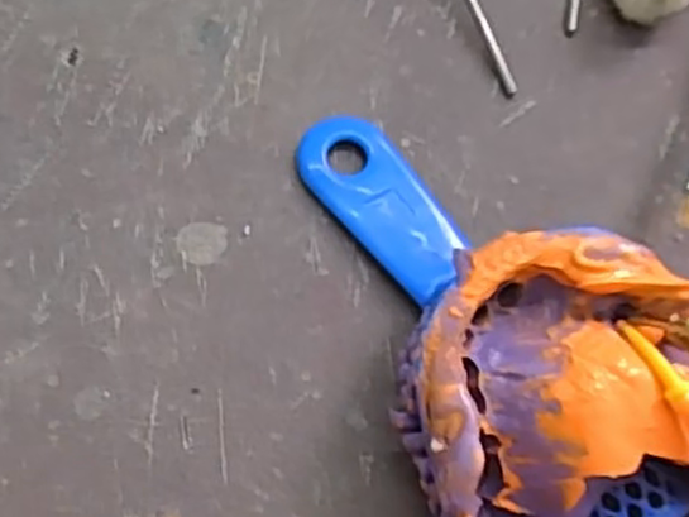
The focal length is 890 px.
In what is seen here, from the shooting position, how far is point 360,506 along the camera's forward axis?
0.619 feet

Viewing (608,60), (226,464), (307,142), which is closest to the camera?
(226,464)

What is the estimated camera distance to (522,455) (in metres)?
0.178

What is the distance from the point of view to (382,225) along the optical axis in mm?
205

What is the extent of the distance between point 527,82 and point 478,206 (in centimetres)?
3.5

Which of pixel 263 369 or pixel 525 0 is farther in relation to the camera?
pixel 525 0

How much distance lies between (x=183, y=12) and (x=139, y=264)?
66 millimetres

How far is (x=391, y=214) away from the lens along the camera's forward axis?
0.206 m

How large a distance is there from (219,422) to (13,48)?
4.01 inches

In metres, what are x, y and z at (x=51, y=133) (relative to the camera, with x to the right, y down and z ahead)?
(-0.068, -0.029, 0.200)

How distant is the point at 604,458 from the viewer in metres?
0.173

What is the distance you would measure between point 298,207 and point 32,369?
0.071m

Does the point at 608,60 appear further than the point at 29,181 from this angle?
Yes

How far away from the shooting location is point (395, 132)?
218 mm

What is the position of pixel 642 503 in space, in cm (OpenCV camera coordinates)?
(5.6, 4.8, 18.5)

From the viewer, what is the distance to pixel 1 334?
0.184 m

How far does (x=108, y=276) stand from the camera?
0.192 metres

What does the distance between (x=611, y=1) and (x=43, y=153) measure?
0.143 m

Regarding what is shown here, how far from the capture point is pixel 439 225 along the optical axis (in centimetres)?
20.7

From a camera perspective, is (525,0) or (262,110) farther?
(525,0)

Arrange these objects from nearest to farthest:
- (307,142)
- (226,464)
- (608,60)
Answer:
(226,464), (307,142), (608,60)

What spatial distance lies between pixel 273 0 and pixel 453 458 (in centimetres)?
12.0

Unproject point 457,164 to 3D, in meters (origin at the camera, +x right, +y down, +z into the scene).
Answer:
(0.025, -0.021, 0.218)
